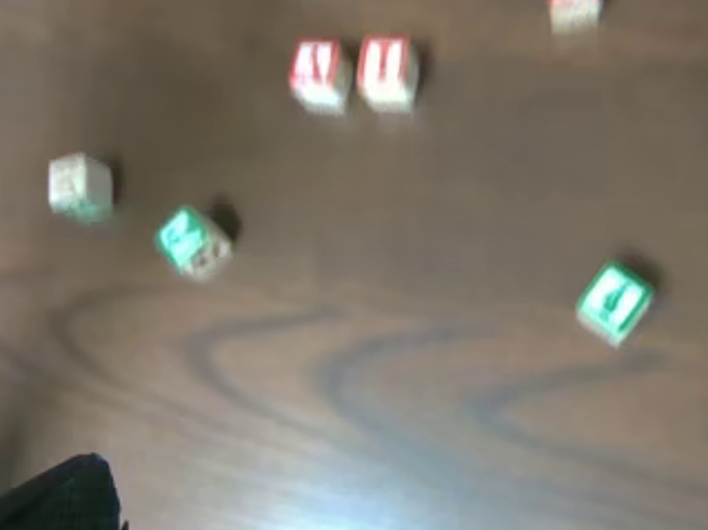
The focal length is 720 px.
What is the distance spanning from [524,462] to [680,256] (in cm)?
14.6

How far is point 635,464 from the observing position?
0.373m

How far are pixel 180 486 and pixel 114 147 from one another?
0.816ft

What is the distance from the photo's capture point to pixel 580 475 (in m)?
0.383

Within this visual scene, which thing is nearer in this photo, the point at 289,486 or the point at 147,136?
the point at 289,486

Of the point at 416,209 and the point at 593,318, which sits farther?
the point at 416,209

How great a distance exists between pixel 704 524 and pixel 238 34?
443 mm

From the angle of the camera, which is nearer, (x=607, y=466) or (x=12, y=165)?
(x=607, y=466)

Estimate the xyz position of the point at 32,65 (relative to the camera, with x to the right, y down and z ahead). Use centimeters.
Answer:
(-25.1, -15.9, 60.5)

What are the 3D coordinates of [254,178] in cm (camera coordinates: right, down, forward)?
(-6.6, -5.9, 50.4)

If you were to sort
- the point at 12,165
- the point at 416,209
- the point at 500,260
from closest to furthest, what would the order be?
the point at 500,260, the point at 416,209, the point at 12,165

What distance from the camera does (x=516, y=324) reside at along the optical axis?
1.360 feet

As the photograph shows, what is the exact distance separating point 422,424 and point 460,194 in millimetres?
142

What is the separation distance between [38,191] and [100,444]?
198 millimetres

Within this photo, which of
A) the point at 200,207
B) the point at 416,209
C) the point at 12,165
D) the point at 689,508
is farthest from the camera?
the point at 12,165

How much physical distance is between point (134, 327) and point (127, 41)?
0.738ft

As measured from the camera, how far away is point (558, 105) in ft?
1.432

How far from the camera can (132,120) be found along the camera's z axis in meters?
0.554

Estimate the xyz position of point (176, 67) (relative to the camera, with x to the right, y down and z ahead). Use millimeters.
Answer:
(-129, -147, 552)

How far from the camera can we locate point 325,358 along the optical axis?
454 mm

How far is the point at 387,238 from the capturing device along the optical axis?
457mm

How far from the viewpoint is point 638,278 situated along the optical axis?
15.52 inches

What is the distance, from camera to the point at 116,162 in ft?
1.802
